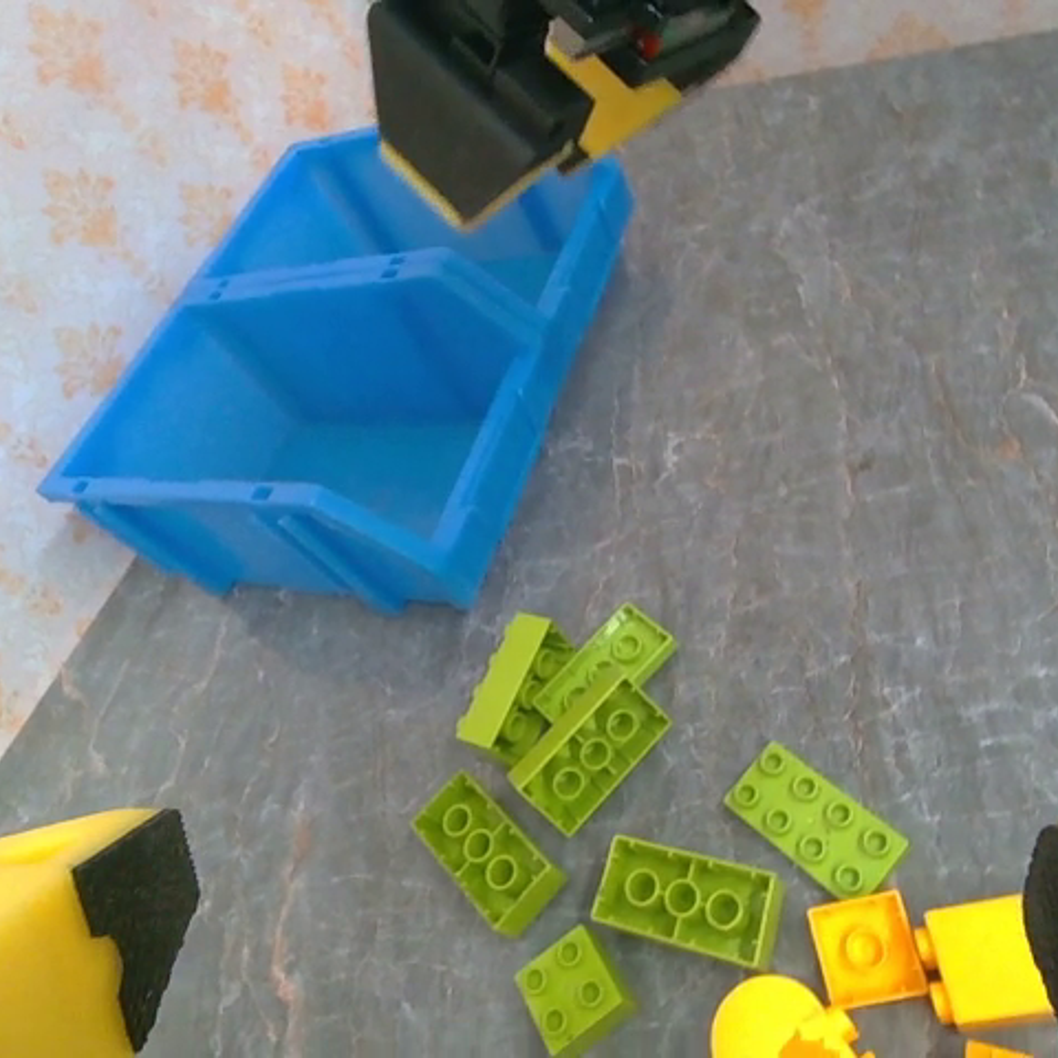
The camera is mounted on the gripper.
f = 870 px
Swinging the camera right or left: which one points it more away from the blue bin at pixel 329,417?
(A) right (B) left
(A) right
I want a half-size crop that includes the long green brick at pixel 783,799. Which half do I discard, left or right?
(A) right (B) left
(B) left
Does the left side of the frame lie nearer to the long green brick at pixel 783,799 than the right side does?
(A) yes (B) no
(B) no
